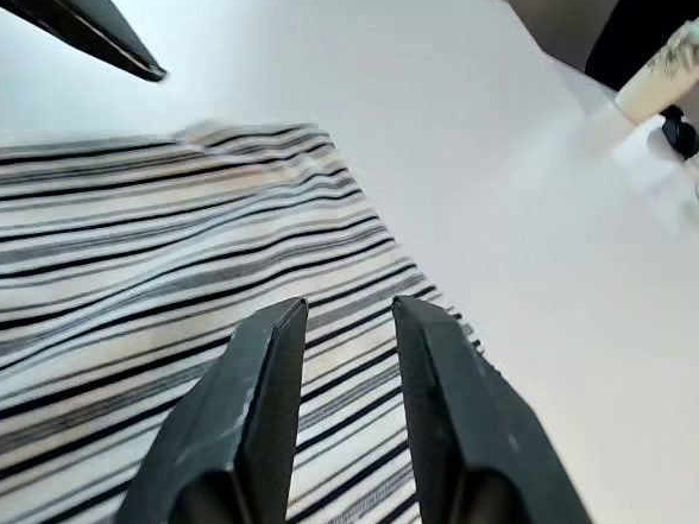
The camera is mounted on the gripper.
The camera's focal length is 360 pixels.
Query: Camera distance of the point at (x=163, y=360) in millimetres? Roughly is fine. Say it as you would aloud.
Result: One hundred forty-three millimetres.
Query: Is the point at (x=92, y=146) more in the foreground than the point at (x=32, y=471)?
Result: No.
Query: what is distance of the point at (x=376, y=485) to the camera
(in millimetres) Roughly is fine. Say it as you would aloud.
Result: One hundred forty-nine millimetres.
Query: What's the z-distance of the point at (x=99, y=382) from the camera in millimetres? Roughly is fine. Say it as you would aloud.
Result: One hundred thirty-one millimetres.
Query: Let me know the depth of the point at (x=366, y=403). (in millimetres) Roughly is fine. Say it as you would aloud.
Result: One hundred sixty-nine millimetres.
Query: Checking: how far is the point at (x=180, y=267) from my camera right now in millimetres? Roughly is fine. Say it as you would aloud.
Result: One hundred sixty-six millimetres.
